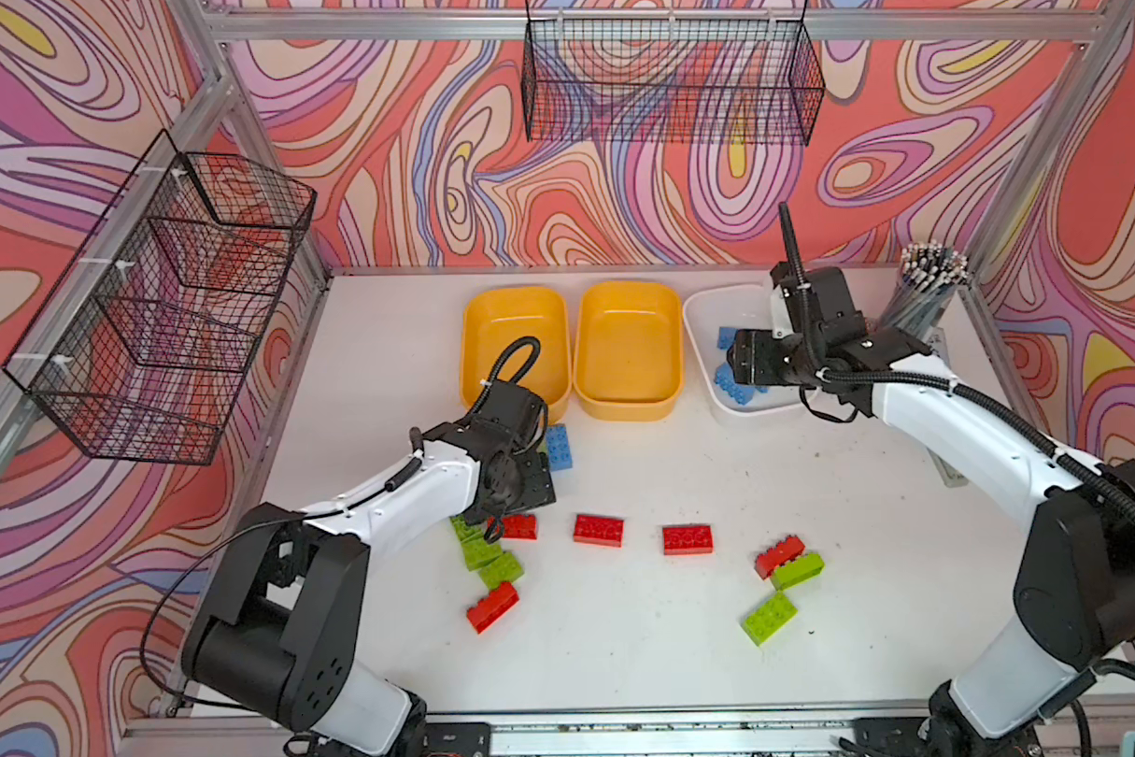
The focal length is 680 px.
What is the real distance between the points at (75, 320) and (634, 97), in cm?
75.5
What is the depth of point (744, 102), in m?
1.058
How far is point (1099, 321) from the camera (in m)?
0.956
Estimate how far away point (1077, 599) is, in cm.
45.8
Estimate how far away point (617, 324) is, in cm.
115.5
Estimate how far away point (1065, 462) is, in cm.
49.6
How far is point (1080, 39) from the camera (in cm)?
94.4
